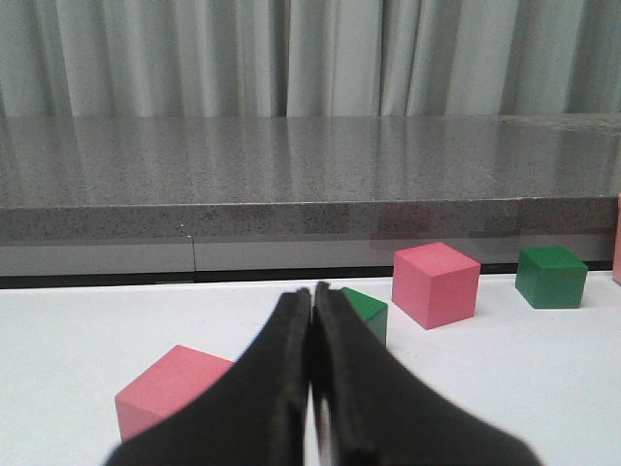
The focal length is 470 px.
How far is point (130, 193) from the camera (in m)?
0.57
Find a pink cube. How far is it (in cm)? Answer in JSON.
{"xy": [437, 279], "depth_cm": 45.4}
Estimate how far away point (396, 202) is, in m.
0.54
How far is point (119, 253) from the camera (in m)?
0.55
